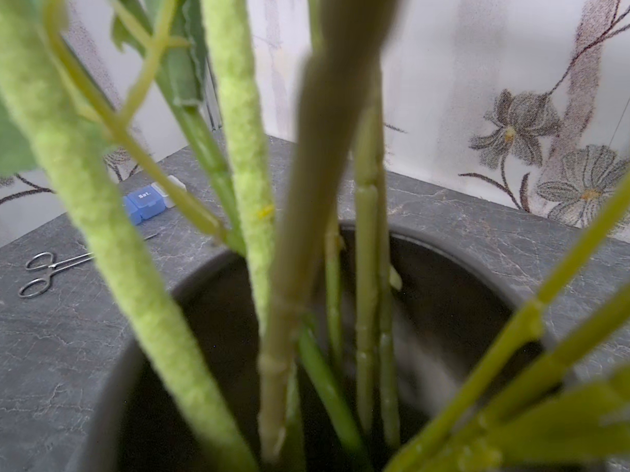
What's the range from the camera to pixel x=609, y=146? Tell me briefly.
In this image, the depth of pixel x=609, y=146 is roughly 13.5 inches.
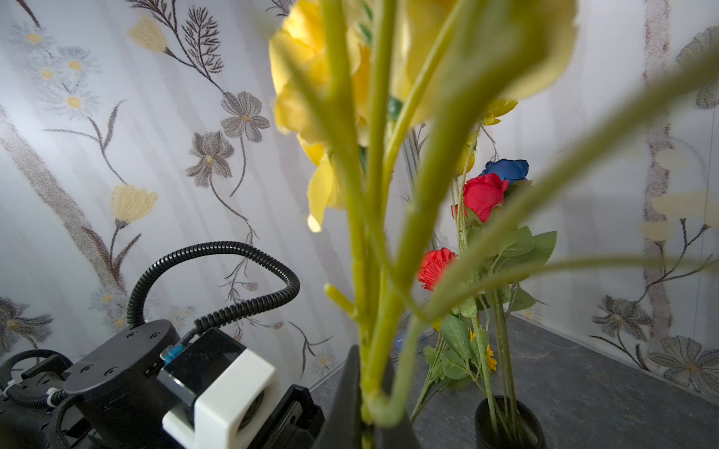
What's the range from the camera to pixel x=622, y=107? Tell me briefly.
In this image, the depth of pixel x=622, y=107 is roughly 16.3 inches.
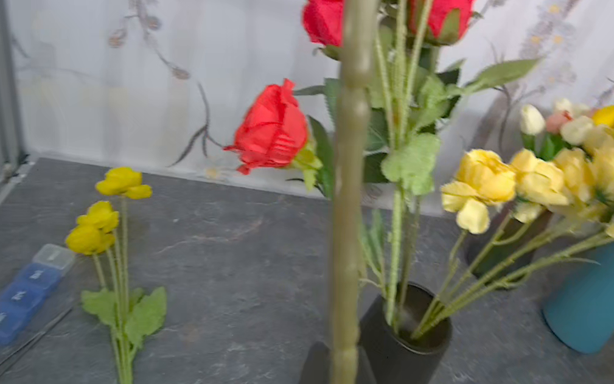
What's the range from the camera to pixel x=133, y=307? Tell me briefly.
In this image, the depth of pixel x=133, y=307 is roughly 21.1 inches.
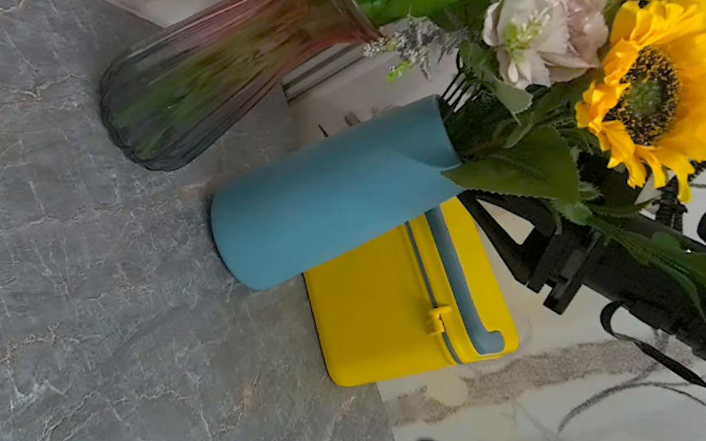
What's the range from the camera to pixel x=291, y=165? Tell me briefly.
In this image, the depth of pixel x=291, y=165 is roughly 18.6 inches.
